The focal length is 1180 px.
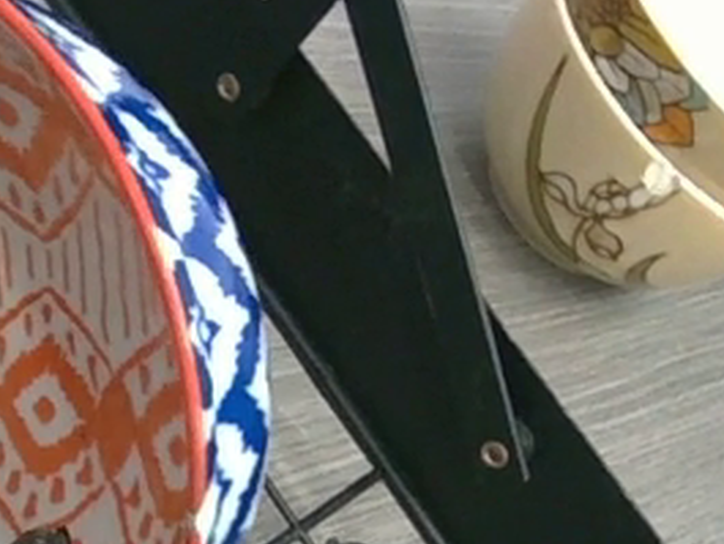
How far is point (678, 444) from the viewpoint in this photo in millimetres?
390

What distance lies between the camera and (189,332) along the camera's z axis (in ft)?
0.403

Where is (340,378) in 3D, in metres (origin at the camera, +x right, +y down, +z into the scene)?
(-0.005, 0.024, 0.259)

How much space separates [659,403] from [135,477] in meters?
0.264

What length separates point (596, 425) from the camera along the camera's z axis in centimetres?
36.8

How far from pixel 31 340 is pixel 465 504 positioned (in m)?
0.106

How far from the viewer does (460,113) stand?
42.1cm

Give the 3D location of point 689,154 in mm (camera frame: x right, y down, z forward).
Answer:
(88, -30, 341)

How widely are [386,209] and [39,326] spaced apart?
0.087 m

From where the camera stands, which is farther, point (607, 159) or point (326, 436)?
point (607, 159)

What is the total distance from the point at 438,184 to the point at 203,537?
120 millimetres

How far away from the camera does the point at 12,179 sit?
17.4cm

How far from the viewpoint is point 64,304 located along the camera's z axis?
0.580 ft

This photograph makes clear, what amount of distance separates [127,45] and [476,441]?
0.388 ft

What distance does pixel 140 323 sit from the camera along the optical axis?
167mm

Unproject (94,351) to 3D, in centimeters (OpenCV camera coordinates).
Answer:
(-4.0, 1.2, 17.5)

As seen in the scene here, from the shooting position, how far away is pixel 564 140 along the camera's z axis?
13.99 inches

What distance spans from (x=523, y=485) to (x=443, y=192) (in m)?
0.062

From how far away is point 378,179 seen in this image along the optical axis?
9.68 inches
